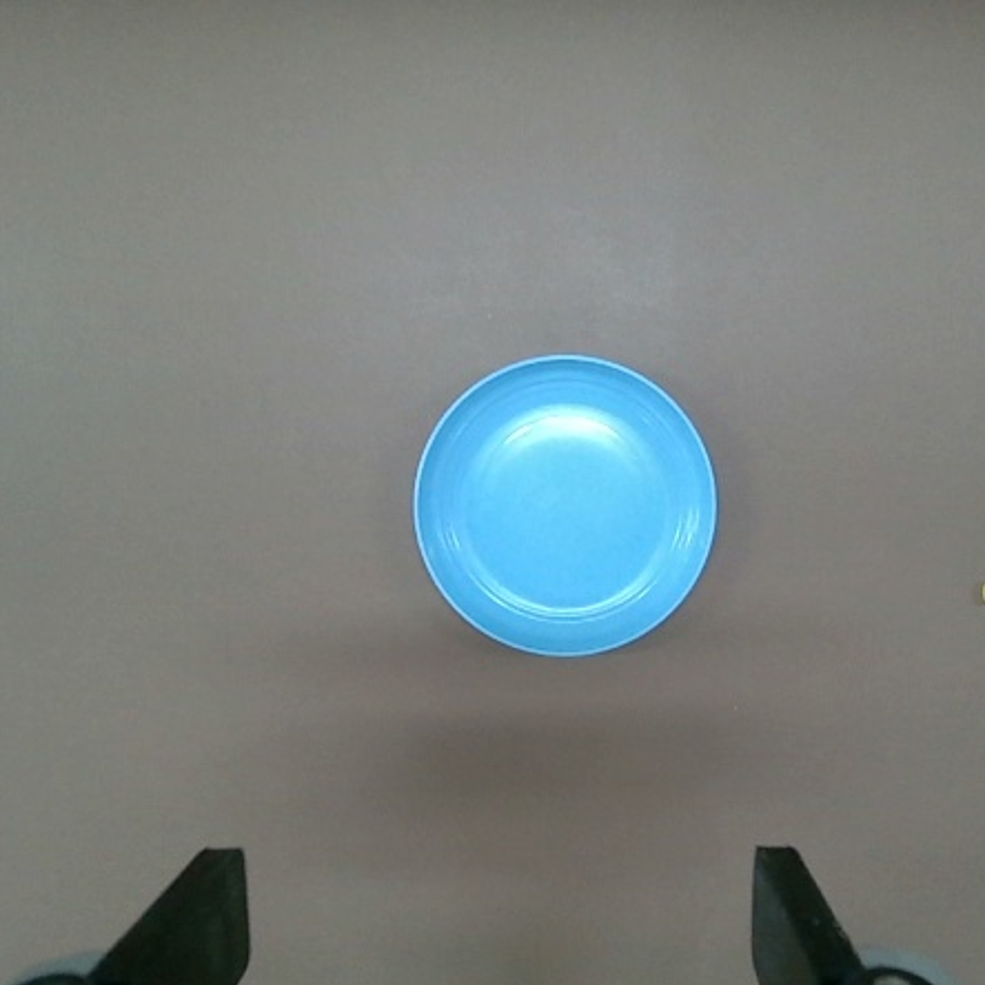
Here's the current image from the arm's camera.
> How far is the blue plate at (562,500) from the end effector fingertips?
426 millimetres
